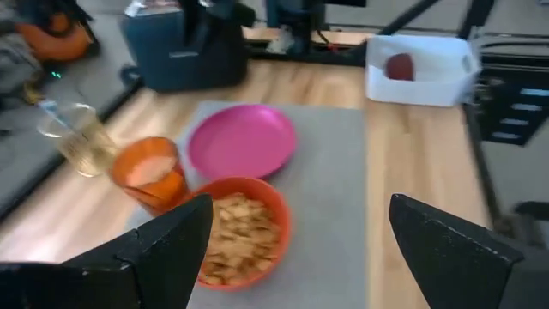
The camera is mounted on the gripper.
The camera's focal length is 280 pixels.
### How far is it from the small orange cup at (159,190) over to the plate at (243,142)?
207 millimeters

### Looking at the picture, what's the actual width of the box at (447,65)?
Approximately 200 millimeters.

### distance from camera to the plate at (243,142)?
That's 526 millimeters.

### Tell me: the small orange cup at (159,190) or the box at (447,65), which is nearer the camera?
The closer one is the small orange cup.

